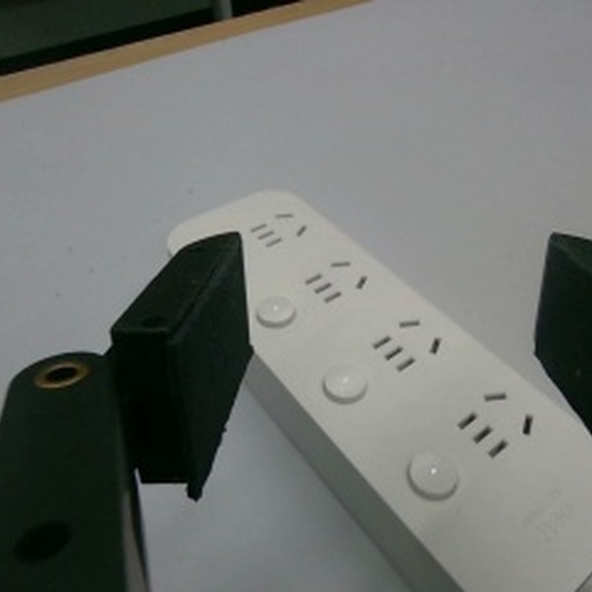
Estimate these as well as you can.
1. From the point of view of a person staring straight into this camera, is the round switch button @ 432,469 toward their right or left?
Left.
2. Pulling the power strip to centre it in the picture: is the leading edge its right or left side?
Left.
3. If this photo were flipped left to right, which half would the power strip appear in, right or left?
Left.
